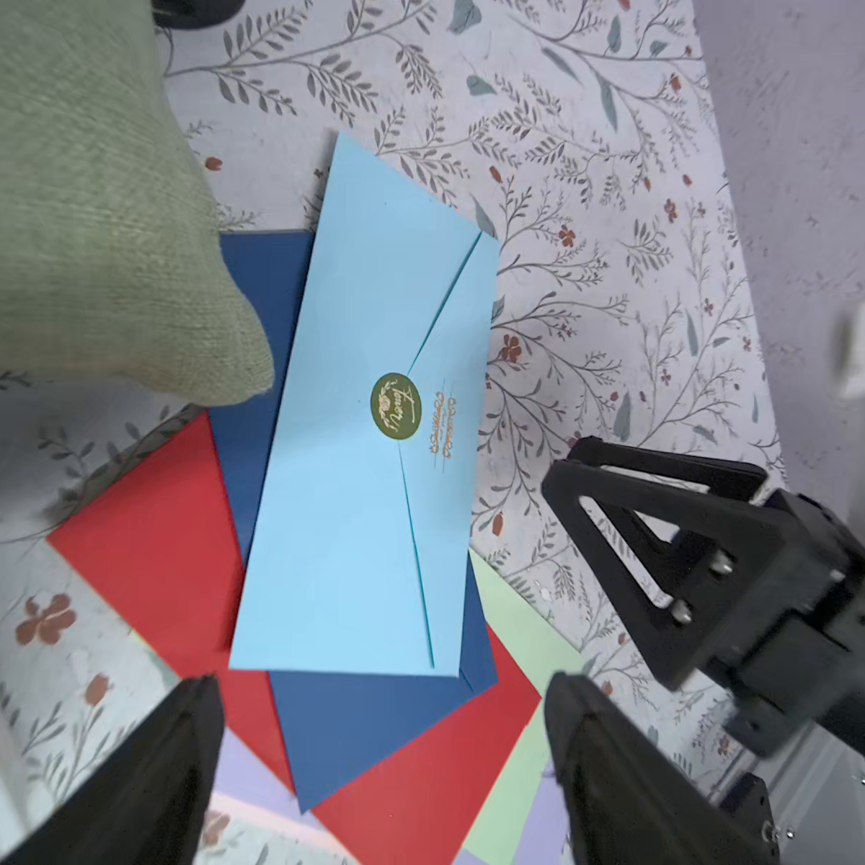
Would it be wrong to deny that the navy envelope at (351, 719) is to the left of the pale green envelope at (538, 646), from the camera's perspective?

yes

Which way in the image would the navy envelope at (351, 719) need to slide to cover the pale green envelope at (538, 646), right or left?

right

